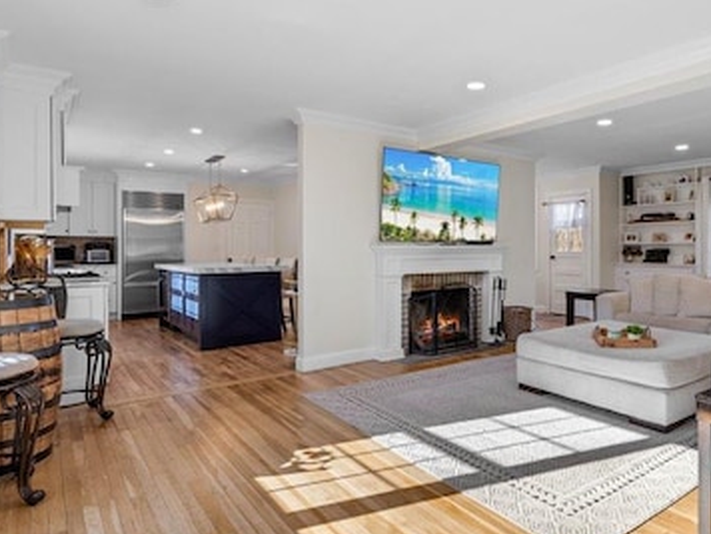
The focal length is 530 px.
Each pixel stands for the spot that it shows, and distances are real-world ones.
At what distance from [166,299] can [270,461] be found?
5.47 m

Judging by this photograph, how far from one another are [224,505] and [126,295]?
7364mm

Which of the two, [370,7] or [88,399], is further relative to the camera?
[88,399]

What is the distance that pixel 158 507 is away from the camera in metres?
2.64

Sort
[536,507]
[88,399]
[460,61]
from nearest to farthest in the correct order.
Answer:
1. [536,507]
2. [460,61]
3. [88,399]

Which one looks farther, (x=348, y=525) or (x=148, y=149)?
(x=148, y=149)

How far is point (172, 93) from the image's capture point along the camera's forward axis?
4709mm

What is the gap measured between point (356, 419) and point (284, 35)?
8.12ft

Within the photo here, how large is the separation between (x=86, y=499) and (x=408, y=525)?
4.98ft

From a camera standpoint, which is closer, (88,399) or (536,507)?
(536,507)

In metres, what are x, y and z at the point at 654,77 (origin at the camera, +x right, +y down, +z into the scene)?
(2.00, -1.27, 3.15)

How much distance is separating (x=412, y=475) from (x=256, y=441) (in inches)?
42.7

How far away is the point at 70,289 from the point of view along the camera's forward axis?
507 cm

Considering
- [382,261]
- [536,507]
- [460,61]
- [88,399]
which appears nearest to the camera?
[536,507]

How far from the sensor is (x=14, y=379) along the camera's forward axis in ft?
9.55

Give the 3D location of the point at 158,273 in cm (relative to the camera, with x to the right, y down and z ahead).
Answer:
(-300, 7, 941)

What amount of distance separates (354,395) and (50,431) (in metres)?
1.86

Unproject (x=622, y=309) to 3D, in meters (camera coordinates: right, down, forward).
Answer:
(2.90, 0.46, 5.25)

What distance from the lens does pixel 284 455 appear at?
316 centimetres

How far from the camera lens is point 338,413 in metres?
3.83

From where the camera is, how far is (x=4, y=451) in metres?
3.05

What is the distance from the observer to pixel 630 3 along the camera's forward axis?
2436 mm

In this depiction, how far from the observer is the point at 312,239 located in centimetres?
516
